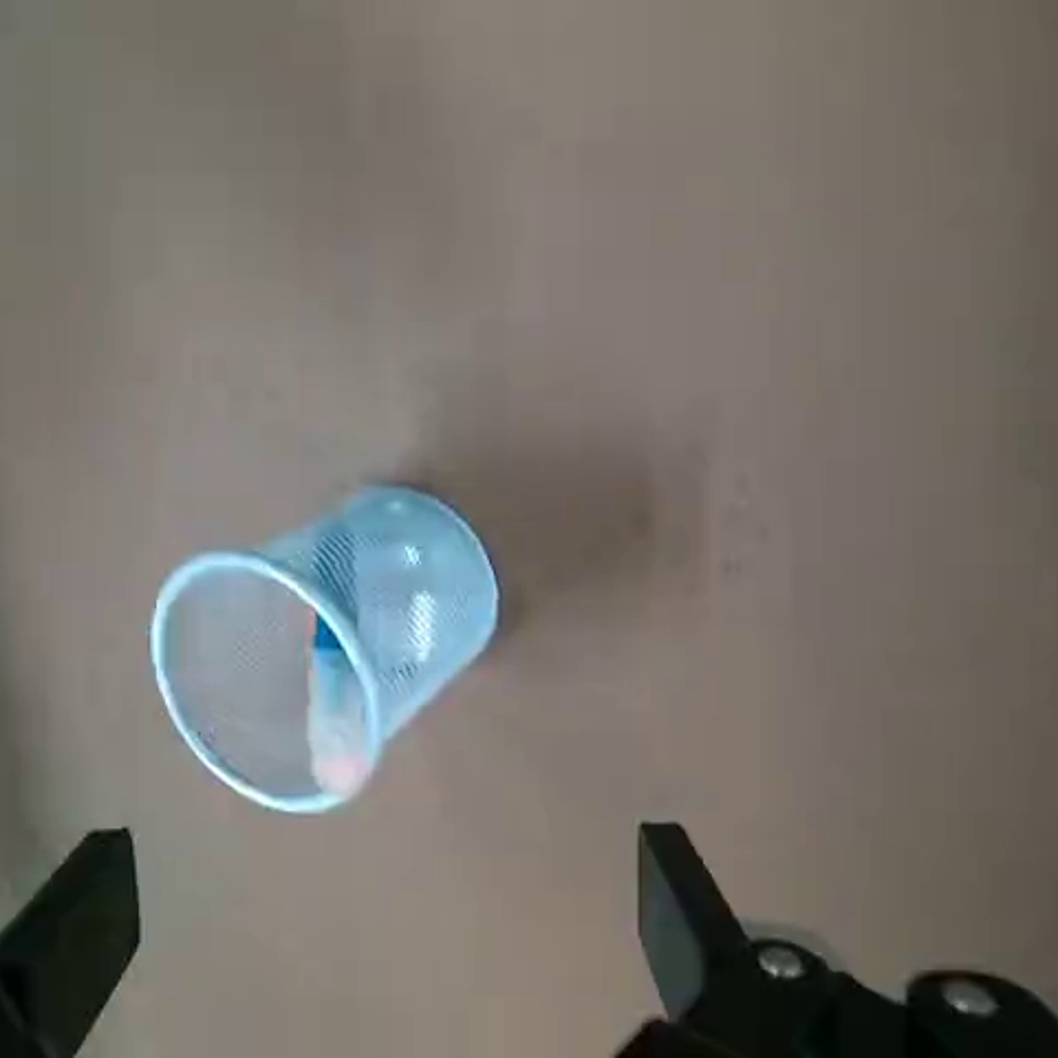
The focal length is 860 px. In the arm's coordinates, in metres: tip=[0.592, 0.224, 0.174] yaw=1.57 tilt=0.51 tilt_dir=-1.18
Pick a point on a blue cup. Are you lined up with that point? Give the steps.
Blue cup: pixel (325, 649)
Going straight down, the gripper lands at: (645, 554)
Offset right in the image ≈ -0.074 m
Offset up in the image ≈ -0.014 m
Image right, in the arm's axes = (cos(yaw), sin(yaw)) = (cos(1.57), sin(1.57)) = (0.001, 1.000)
Image up, in the arm's axes = (-sin(yaw), cos(yaw)) = (-1.000, 0.001)
Move = offset right · image right + offset up · image up = -0.074 · (0.001, 1.000) + (-0.014) · (-1.000, 0.001) = (0.014, -0.074) m
Goal = tip + move = (0.592, 0.224) + (0.014, -0.074) = (0.606, 0.150) m
Distance to move = √(0.014² + (-0.074)²) = 0.075 m
Lined up (within 0.02 m)? 0.075 ≥ 0.02, so no
